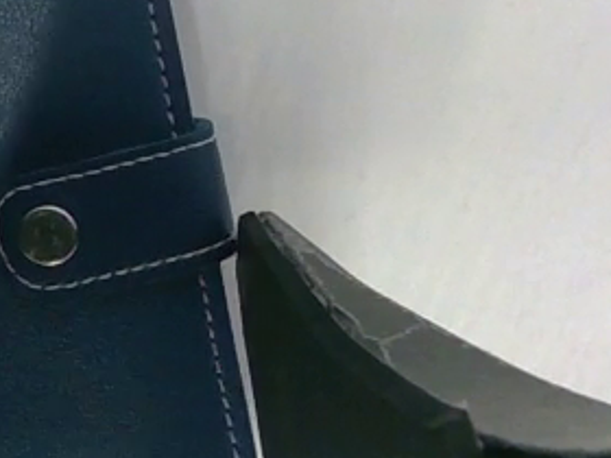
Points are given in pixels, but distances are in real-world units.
The straight-line distance between the point at (42, 38) and the point at (68, 210) is 0.03 m.
Judging by eye, the point at (42, 38) is 0.14 m from the camera.
The range from the camera to the point at (230, 328) is 0.16 m.
In this image, the depth of the point at (138, 90) is roughly 0.15 m.
The estimated depth of the point at (121, 454) from the camera is 0.16 m.
The point at (208, 384) lies at roughly 0.16 m from the camera.
Relative to the camera, the point at (302, 66) sits at a depth of 0.16 m.
